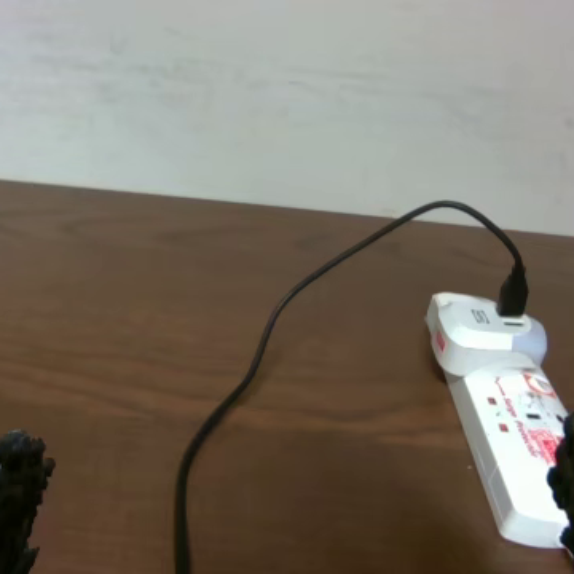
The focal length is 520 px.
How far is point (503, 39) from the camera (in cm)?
51.9
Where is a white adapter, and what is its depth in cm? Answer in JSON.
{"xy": [474, 326], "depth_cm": 33.3}
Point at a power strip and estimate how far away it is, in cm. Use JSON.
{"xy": [515, 434], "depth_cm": 29.8}
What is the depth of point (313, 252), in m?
0.52
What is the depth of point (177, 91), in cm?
55.5
